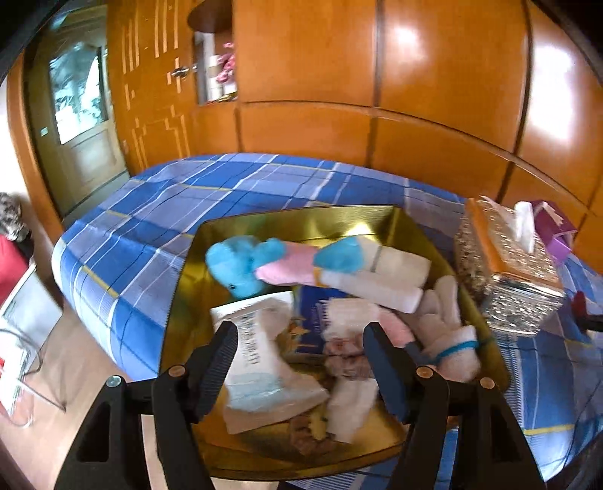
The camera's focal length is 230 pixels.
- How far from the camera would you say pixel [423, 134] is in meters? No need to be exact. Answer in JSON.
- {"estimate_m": 0.44}
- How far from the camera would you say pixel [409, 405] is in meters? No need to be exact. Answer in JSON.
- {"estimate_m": 0.06}
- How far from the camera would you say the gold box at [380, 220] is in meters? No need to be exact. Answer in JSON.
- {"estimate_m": 0.32}
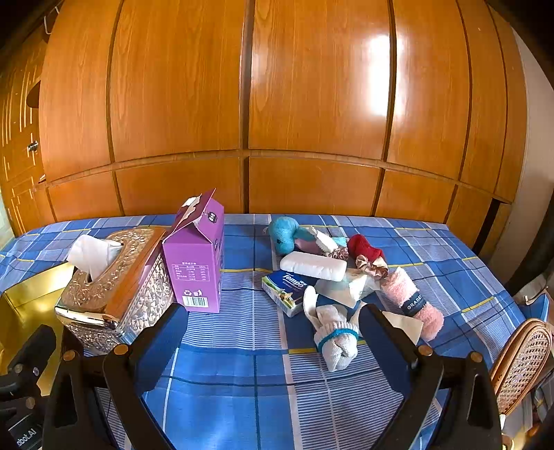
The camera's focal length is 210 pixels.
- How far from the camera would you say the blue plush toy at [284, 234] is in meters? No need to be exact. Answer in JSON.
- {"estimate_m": 0.38}
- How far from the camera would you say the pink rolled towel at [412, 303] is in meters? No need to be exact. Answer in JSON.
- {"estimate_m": 0.25}
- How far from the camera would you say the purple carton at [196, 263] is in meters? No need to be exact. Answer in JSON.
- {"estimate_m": 0.23}
